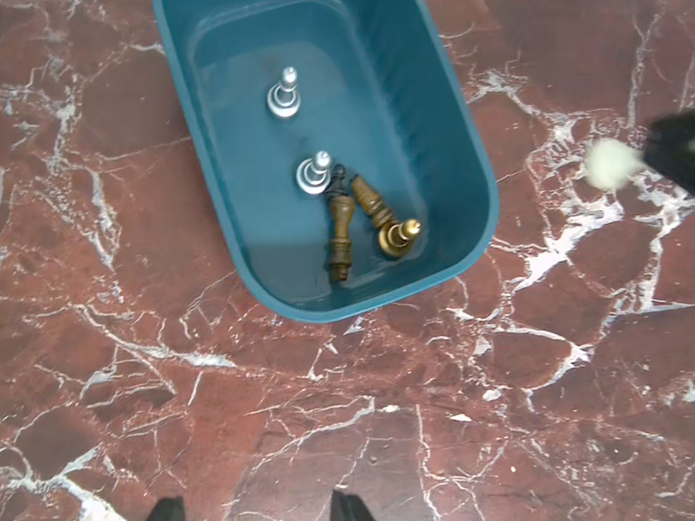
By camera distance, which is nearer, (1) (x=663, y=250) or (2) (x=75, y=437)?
(2) (x=75, y=437)

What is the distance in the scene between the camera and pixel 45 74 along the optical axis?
0.924ft

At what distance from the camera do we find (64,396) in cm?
25.1

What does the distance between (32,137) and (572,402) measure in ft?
1.396

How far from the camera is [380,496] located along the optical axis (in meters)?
0.299

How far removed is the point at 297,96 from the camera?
32.0 centimetres

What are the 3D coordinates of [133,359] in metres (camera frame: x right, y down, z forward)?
(-0.143, 0.062, 0.267)

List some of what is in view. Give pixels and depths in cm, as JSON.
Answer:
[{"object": "storage box", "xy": [370, 75], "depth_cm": 34.7}]

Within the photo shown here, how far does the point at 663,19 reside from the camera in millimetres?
438

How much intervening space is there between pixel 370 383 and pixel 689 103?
1.147 feet

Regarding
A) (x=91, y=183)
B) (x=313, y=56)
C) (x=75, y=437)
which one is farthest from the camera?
(x=313, y=56)

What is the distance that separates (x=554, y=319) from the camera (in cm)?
35.8

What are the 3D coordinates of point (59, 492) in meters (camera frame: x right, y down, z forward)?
(-0.181, 0.138, 0.241)

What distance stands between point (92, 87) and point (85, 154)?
0.163ft

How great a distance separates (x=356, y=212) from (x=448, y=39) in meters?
0.162

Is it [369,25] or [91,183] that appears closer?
[91,183]

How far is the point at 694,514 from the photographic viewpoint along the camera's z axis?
1.183 feet

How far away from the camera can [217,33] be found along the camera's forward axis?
1.041 ft
